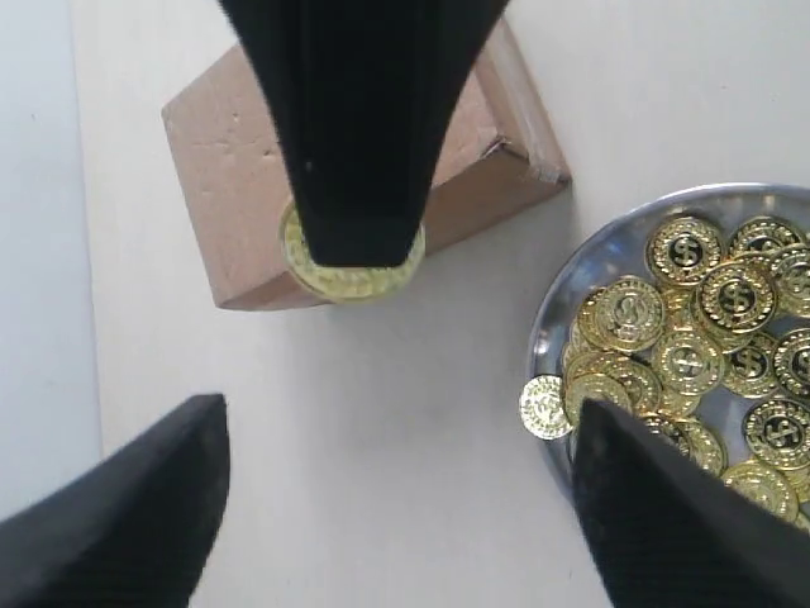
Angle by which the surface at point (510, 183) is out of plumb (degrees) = 0
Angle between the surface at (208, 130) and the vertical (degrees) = 89
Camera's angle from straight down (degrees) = 33
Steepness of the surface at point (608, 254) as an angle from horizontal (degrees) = 26
